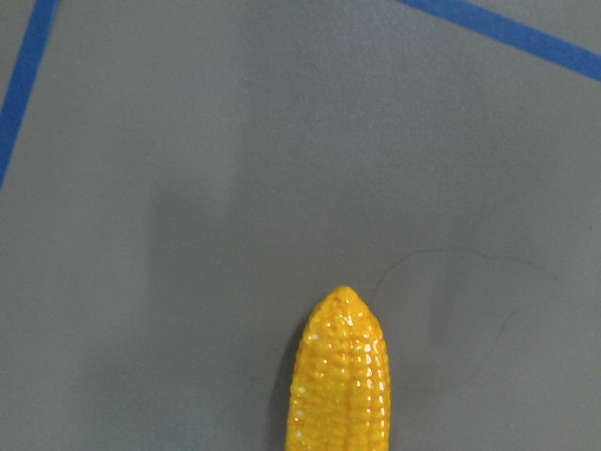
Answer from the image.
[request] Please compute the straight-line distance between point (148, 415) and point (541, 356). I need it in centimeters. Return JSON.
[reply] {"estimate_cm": 18.2}
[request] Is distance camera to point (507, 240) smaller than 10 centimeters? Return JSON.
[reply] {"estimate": false}
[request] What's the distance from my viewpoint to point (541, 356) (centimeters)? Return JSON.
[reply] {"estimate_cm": 19.9}
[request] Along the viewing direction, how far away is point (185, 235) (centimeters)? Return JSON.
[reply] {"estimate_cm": 18.9}
